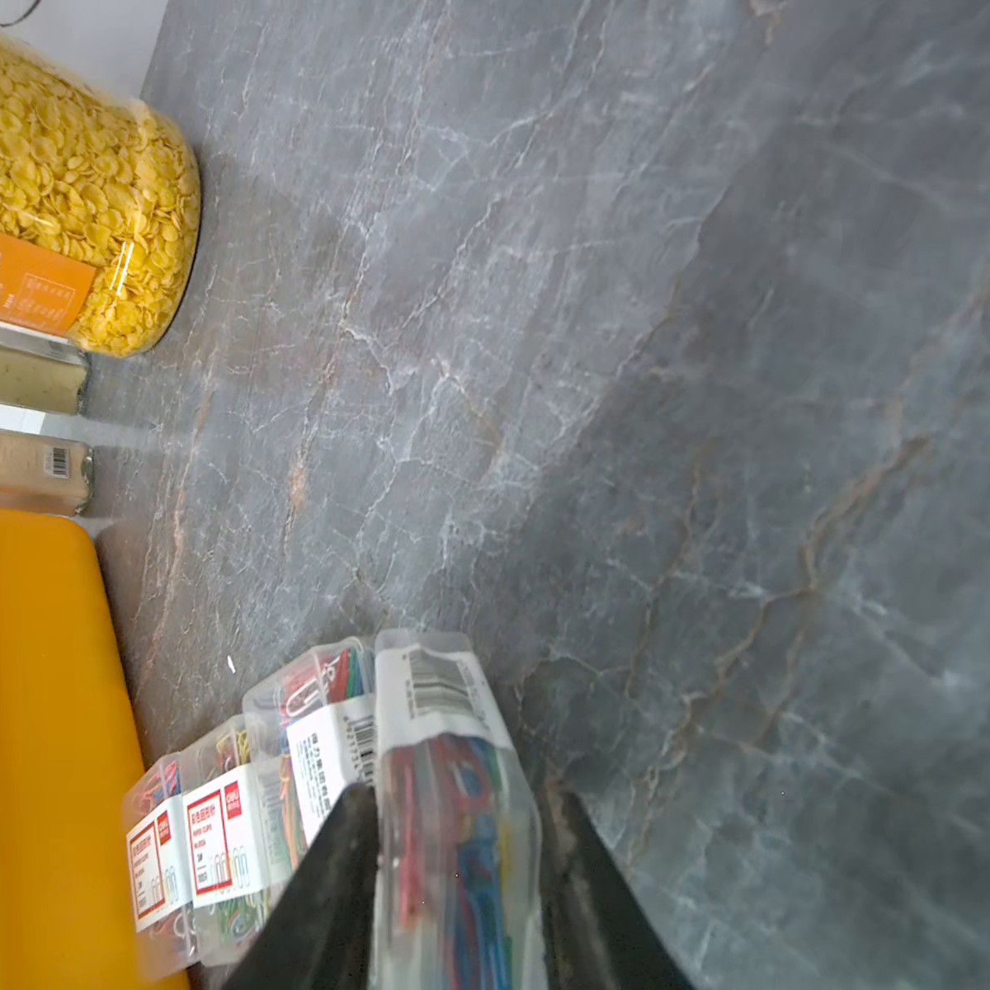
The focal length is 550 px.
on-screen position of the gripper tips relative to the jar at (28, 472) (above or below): Below.
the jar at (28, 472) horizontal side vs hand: Left.
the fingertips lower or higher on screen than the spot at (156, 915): Higher.
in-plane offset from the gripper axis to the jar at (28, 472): Left 28.7 centimetres; down 6.5 centimetres.
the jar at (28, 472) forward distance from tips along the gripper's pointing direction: 27.1 centimetres.
